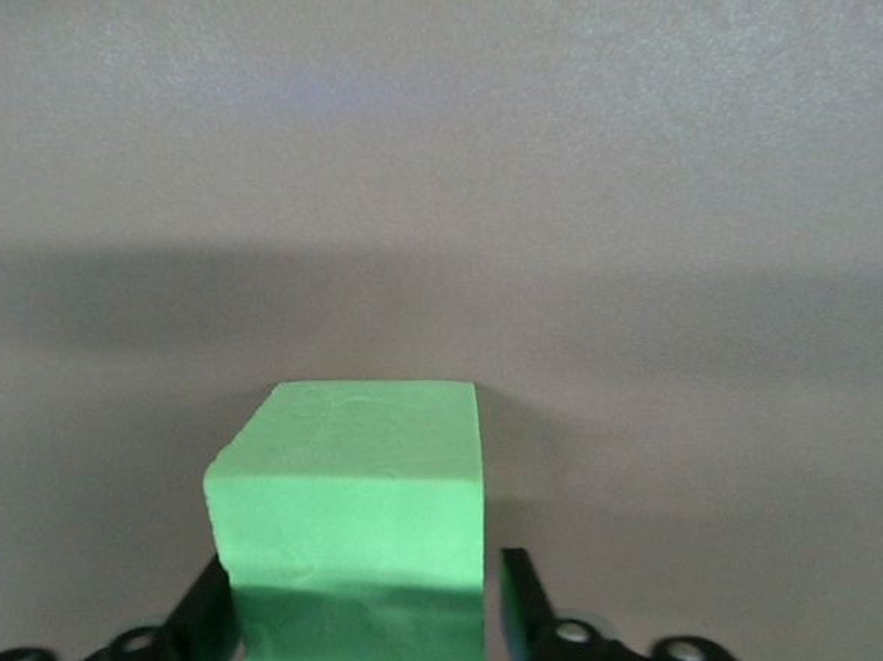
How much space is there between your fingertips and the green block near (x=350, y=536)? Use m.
The green block near (x=350, y=536) is 0.044 m away.
